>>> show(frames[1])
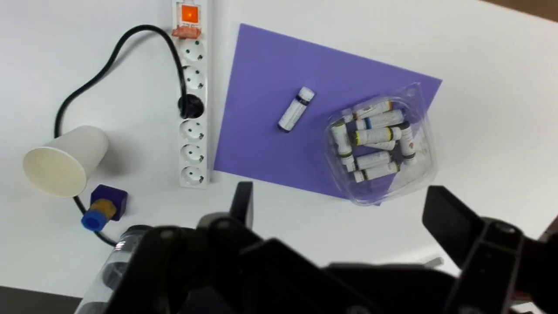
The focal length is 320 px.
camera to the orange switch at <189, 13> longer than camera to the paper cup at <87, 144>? Nope.
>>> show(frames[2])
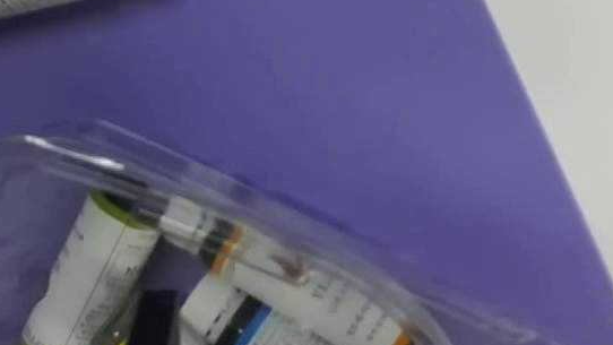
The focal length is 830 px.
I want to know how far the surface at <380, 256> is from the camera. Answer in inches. 9.6 inches.
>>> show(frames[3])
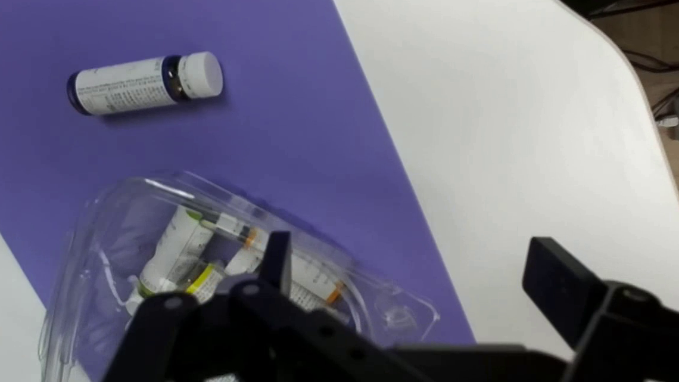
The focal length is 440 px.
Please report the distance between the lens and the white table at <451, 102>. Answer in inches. 8.6 inches.
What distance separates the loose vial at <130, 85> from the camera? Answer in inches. 8.6 inches.
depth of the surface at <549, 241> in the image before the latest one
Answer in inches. 9.2 inches.
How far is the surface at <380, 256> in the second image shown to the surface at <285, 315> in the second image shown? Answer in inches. 1.3 inches.
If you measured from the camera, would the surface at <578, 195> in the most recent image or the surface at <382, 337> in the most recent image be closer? The surface at <382, 337> in the most recent image.
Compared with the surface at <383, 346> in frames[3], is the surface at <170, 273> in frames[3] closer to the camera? Nope.
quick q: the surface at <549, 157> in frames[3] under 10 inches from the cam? Yep.
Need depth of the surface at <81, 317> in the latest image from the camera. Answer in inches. 8.9 inches.
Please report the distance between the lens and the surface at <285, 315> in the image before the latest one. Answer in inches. 9.2 inches.
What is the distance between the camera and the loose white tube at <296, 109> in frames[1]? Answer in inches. 20.0 inches.
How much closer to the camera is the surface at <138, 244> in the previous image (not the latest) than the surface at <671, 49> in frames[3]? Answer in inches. 26.6 inches.
